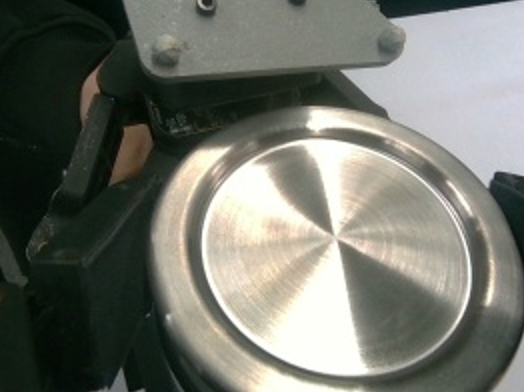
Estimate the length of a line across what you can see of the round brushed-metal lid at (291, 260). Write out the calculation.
Real size ~ 6.5 cm
Opposite edges: (151, 260), (517, 260)
Size in pixels = 517 - 151 = 366 px
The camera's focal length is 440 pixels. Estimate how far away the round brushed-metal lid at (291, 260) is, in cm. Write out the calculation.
Depth = focal length * real size / size in pixels = 440 * 6.5 / 366 = 7.8 cm
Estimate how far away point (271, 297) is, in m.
0.073
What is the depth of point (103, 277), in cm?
6.7
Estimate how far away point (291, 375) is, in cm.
6.5
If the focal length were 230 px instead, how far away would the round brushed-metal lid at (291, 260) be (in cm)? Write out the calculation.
Depth = focal length * real size / size in pixels = 230 * 6.5 / 366 = 4.1 cm
